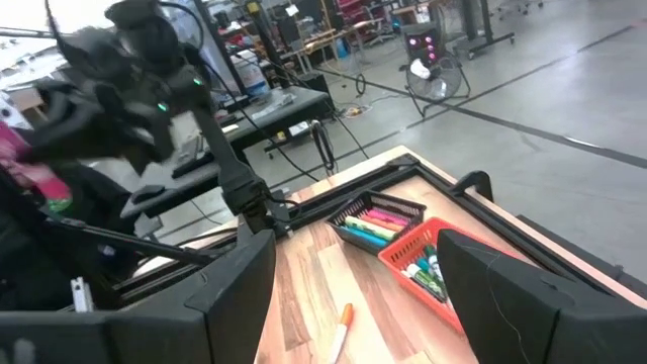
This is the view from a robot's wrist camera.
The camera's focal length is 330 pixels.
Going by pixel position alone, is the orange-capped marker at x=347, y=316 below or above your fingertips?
Below
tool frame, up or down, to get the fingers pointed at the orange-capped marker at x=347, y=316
Down
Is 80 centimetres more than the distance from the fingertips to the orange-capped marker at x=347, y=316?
Yep
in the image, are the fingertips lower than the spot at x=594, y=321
Nope
